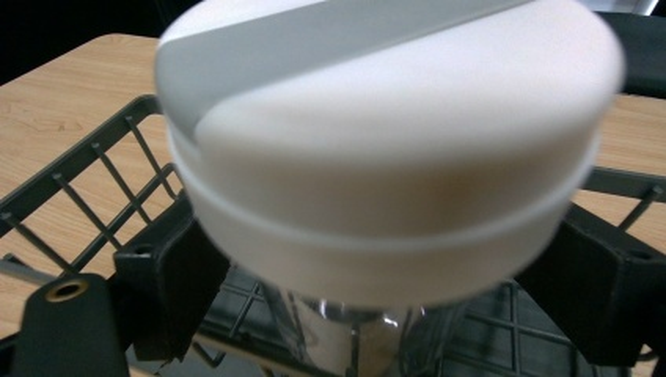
depth of the spot at pixel (76, 66) = 0.418 meters
z offset the spot at pixel (143, 101) from the spot at pixel (178, 341) = 0.090 meters
farther target (the spot at pixel (148, 327), the spot at pixel (101, 192)) = the spot at pixel (101, 192)
depth of the spot at pixel (65, 264) = 0.126 meters
depth of the spot at pixel (591, 288) = 0.066 meters
the spot at pixel (143, 101) to the spot at pixel (591, 288) straight line = 0.177 meters
